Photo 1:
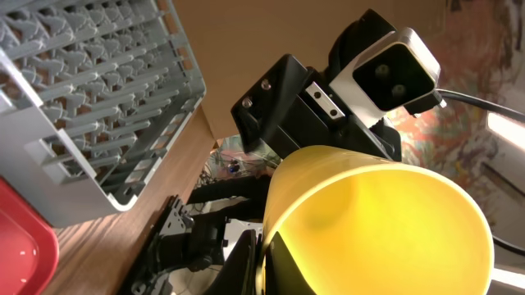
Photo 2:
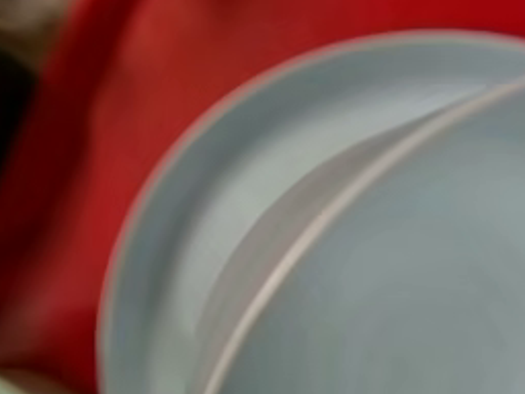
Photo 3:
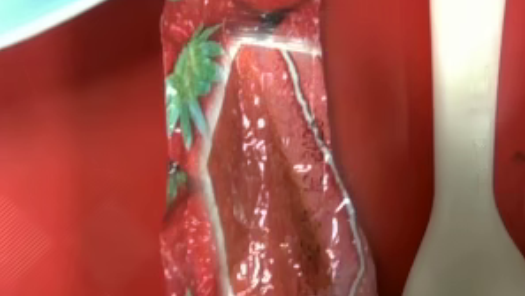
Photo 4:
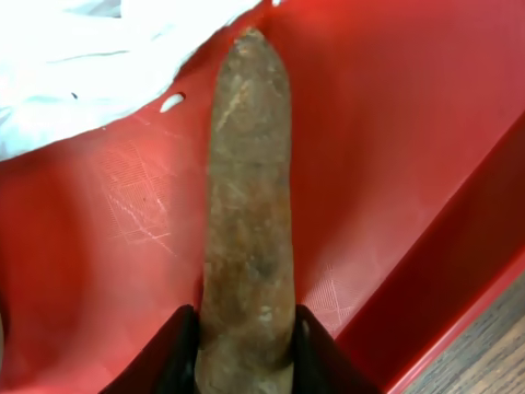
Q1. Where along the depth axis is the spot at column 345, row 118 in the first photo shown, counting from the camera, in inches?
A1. 8.4 inches

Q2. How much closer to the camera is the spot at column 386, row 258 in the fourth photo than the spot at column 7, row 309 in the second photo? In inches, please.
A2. 5.5 inches

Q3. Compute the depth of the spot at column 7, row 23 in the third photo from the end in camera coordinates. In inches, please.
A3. 9.1 inches

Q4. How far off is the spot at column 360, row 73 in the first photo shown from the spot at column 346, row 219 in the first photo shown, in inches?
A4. 4.2 inches

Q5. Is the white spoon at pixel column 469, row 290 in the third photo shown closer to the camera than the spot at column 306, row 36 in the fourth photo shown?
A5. no

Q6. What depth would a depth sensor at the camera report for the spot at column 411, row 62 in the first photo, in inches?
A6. 6.7 inches

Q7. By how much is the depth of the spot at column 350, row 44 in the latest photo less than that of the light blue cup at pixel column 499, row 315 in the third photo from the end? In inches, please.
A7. 2.2 inches

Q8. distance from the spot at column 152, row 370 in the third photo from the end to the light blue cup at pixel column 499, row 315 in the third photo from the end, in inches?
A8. 5.0 inches

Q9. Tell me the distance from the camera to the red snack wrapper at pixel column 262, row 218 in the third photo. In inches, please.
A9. 3.7 inches

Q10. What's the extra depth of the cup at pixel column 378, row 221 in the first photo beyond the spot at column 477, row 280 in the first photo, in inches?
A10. 1.8 inches

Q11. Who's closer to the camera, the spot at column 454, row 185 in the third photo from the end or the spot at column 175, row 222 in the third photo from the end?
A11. the spot at column 454, row 185 in the third photo from the end

